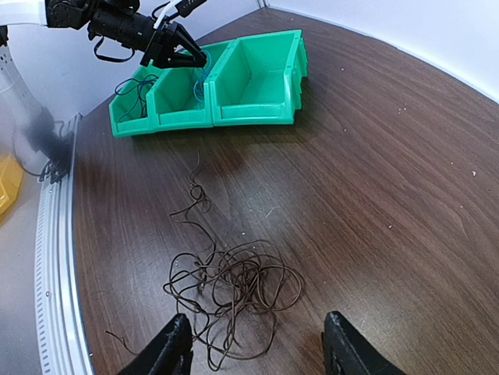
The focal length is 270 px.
According to the wrist camera, the green plastic bin at (255,81) sits relative to the claw's center line at 3.0 inches up.
The remaining forward travel before the fingers are even with the green plastic bin at (255,81) is 17.3 inches.
